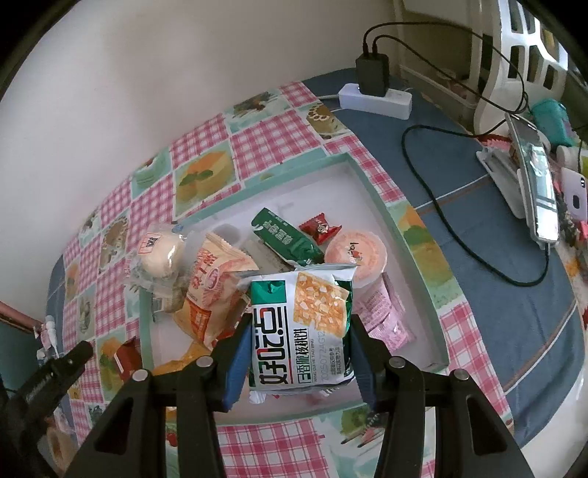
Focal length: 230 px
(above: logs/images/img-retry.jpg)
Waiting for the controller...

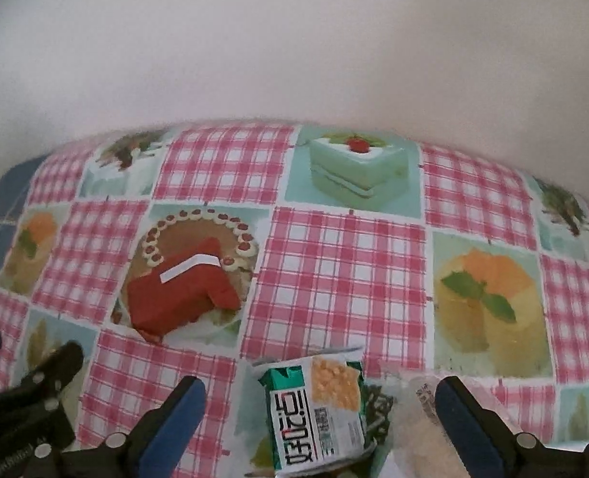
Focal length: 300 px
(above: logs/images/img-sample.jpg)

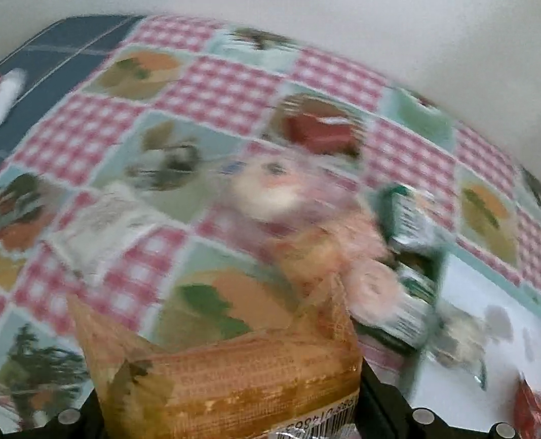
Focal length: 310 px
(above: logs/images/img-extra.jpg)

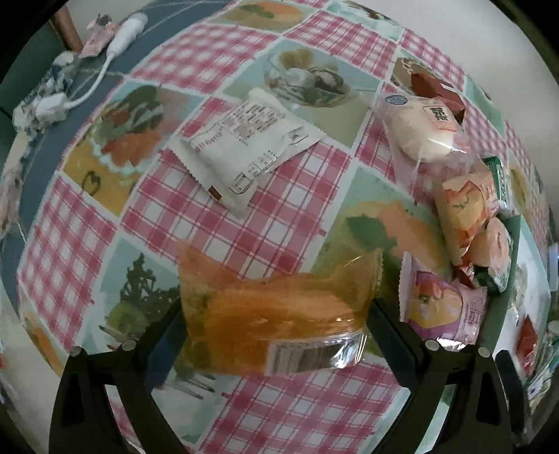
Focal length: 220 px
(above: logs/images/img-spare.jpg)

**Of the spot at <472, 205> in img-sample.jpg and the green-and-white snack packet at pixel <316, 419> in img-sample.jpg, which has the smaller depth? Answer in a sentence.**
Measured from the camera, the closer of the spot at <472, 205> in img-sample.jpg and the green-and-white snack packet at pixel <316, 419> in img-sample.jpg is the green-and-white snack packet at pixel <316, 419> in img-sample.jpg.

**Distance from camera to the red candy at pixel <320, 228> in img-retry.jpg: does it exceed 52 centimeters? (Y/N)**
N

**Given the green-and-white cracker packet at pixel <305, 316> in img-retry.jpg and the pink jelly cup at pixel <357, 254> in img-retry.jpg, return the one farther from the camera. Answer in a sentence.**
Comparing how far the green-and-white cracker packet at pixel <305, 316> in img-retry.jpg and the pink jelly cup at pixel <357, 254> in img-retry.jpg are from the camera, the farther is the pink jelly cup.

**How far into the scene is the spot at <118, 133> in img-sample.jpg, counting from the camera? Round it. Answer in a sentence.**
Seen from the camera, the spot at <118, 133> in img-sample.jpg lies at a depth of 33 centimeters.

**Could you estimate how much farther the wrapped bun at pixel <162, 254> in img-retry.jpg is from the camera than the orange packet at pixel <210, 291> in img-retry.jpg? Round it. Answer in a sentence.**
Depth-wise, the wrapped bun at pixel <162, 254> in img-retry.jpg exceeds the orange packet at pixel <210, 291> in img-retry.jpg by 4 centimeters.

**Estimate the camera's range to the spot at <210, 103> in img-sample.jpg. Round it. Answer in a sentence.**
From the look of it, the spot at <210, 103> in img-sample.jpg is 31 centimeters from the camera.

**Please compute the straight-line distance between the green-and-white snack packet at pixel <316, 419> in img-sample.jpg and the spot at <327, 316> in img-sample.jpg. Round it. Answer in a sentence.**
The estimated distance from the spot at <327, 316> in img-sample.jpg to the green-and-white snack packet at pixel <316, 419> in img-sample.jpg is 7 centimeters.

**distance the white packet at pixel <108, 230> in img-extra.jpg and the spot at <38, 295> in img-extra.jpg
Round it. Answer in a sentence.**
The vector from the white packet at pixel <108, 230> in img-extra.jpg to the spot at <38, 295> in img-extra.jpg has a length of 8 centimeters.

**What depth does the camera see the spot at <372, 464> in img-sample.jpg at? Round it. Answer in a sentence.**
The z-distance from the camera to the spot at <372, 464> in img-sample.jpg is 13 centimeters.

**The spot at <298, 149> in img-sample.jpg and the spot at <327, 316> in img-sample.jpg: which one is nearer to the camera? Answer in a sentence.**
The spot at <298, 149> in img-sample.jpg and the spot at <327, 316> in img-sample.jpg differ in depth, and the closer of them is the spot at <327, 316> in img-sample.jpg.

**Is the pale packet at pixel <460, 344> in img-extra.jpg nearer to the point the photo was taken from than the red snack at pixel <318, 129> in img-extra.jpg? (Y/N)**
Y

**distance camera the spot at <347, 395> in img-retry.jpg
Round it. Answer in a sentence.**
Looking through the camera, the spot at <347, 395> in img-retry.jpg is about 16 centimeters away.

